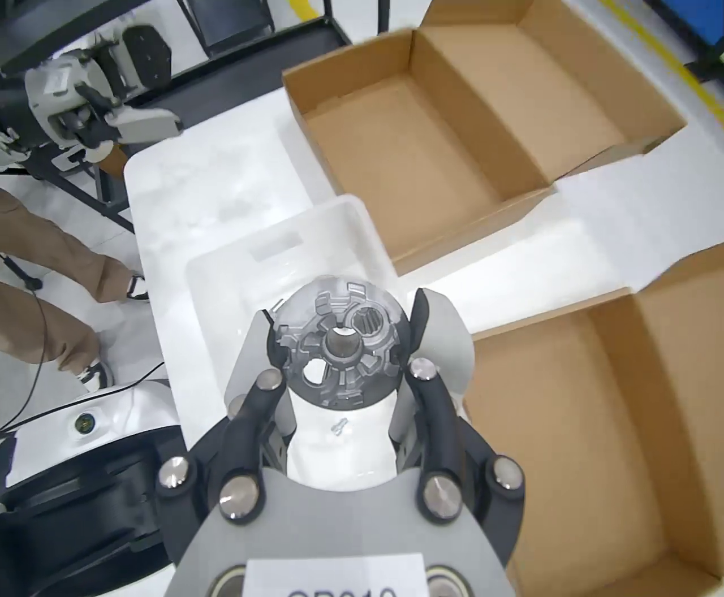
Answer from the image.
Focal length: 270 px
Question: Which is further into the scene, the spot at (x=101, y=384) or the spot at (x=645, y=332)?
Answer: The spot at (x=101, y=384)

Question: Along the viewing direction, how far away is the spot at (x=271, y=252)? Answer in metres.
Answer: 0.343 meters

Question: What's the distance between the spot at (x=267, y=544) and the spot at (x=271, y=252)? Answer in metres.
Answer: 0.322 meters

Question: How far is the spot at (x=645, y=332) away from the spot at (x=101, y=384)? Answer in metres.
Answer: 1.360 meters

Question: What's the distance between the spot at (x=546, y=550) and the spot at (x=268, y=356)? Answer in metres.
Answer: 0.392 meters

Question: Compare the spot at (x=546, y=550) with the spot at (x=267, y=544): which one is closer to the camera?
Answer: The spot at (x=267, y=544)

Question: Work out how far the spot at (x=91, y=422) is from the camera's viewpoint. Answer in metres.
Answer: 0.553 meters

